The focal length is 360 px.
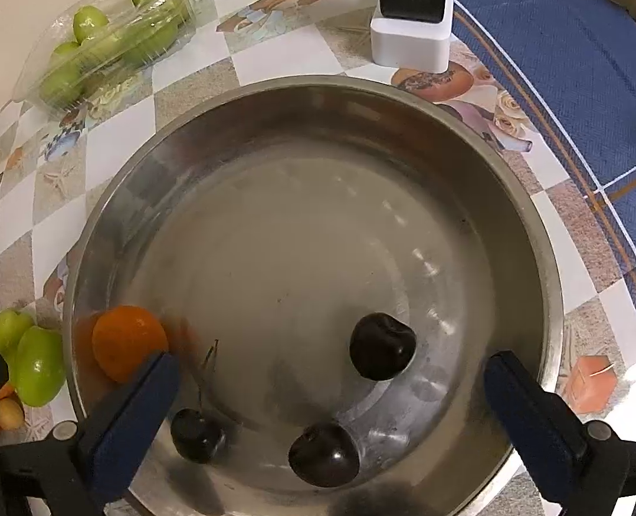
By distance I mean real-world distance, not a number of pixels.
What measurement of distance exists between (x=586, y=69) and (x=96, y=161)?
36.8 centimetres

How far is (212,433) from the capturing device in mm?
148

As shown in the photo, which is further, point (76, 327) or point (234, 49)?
point (234, 49)

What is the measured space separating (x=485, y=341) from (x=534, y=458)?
0.260 ft

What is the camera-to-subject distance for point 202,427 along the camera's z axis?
0.147 metres

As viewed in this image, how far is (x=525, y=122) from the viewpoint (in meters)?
0.176

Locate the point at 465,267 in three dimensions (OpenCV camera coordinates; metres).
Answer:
(0.068, 0.004, 0.158)

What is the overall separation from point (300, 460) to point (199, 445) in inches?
1.93

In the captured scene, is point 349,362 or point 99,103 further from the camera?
point 99,103

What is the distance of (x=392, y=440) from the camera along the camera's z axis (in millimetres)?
146

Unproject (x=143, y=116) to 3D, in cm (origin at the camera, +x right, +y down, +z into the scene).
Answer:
(-13.2, -10.5, 23.3)

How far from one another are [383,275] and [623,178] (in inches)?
6.31

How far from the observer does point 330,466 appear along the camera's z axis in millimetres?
127

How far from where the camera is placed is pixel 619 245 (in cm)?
14.5

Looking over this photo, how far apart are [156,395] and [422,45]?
217 millimetres

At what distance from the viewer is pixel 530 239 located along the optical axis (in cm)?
12.7

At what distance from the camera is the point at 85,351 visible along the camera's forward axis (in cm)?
15.9

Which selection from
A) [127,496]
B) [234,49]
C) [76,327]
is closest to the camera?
[127,496]

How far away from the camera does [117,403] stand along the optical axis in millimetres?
78

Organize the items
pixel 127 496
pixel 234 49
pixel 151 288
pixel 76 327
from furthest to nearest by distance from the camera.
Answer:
pixel 234 49, pixel 151 288, pixel 76 327, pixel 127 496

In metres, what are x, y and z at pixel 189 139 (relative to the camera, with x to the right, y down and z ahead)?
(-0.071, -0.065, 0.183)

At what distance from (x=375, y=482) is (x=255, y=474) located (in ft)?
0.188

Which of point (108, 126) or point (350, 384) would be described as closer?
point (350, 384)
